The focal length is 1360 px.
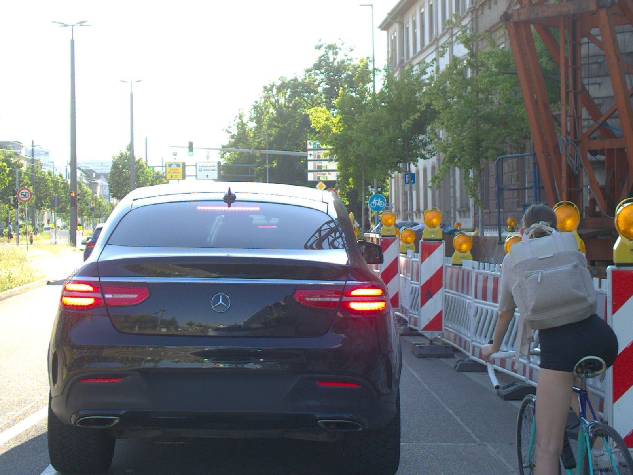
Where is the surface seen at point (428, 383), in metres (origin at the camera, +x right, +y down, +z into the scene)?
(1.05, 1.36, 12.79)

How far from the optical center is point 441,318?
605 inches

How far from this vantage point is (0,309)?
72.8 ft

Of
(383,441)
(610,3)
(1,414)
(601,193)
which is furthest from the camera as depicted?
(601,193)

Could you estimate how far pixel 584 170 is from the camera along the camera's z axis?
15496mm

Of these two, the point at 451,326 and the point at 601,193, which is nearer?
the point at 451,326

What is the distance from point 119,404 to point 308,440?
1.19 m

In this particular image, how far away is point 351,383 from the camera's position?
23.0 ft

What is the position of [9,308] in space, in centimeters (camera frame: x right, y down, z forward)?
(-506, 117, 2226)

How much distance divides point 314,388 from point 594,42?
380 inches

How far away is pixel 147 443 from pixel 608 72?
11.4m

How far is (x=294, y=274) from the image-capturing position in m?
7.04

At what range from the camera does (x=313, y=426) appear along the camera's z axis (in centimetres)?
699

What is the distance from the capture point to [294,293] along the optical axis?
23.0 feet

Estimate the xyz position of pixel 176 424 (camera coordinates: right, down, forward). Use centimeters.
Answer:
(-72, 95, 693)

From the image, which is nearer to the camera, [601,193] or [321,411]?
[321,411]

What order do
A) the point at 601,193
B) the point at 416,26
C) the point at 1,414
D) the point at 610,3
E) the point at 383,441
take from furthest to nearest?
the point at 416,26
the point at 601,193
the point at 610,3
the point at 1,414
the point at 383,441

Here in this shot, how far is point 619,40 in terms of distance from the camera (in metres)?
14.7

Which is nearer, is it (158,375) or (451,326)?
(158,375)

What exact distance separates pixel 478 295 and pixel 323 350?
329 inches

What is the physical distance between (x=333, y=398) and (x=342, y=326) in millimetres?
375

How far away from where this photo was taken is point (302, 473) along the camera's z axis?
7717 millimetres

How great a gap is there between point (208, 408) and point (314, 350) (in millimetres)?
616
